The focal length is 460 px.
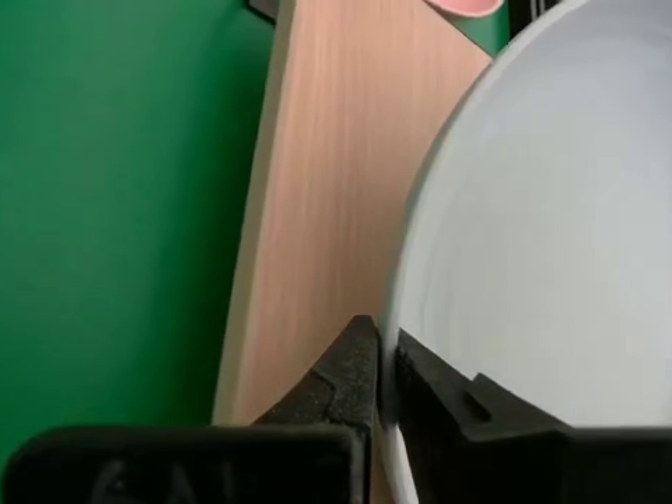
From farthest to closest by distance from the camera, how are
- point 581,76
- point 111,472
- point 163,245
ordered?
1. point 163,245
2. point 581,76
3. point 111,472

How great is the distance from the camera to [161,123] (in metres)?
0.153

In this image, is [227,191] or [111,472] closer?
[111,472]

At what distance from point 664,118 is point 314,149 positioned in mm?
109

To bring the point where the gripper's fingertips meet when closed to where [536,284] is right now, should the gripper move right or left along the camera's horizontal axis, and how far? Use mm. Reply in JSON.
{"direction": "right", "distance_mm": 49}

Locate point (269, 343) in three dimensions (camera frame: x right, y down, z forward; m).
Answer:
(-0.016, 0.023, 0.111)

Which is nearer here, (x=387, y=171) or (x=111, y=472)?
(x=111, y=472)

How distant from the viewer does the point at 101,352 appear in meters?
0.126

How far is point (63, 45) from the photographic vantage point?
0.453ft

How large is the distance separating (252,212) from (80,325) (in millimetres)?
58

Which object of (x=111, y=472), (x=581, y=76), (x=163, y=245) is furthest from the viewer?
(x=163, y=245)

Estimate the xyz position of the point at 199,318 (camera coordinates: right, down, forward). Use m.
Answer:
(-0.045, 0.022, 0.147)

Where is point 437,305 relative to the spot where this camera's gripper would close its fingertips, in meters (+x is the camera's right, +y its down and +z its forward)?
(0.017, -0.005, 0.007)

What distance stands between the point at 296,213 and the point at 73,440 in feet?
0.305

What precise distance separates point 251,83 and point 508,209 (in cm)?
11.3

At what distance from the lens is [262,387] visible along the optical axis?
4.22 inches

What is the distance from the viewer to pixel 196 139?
160mm

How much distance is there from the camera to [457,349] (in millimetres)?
120

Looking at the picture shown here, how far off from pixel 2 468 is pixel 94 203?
7.3 centimetres

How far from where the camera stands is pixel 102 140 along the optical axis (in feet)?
0.457

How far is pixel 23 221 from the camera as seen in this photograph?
122 millimetres

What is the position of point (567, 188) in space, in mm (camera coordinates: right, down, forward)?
(67, -19, 132)

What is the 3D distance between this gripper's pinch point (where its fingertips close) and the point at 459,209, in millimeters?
38

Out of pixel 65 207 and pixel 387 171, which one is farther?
pixel 387 171

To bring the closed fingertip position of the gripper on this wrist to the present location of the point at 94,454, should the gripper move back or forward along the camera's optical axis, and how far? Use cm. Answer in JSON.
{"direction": "back", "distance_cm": 7.4}

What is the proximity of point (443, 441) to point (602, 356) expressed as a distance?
0.107m

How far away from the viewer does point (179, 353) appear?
0.141 m
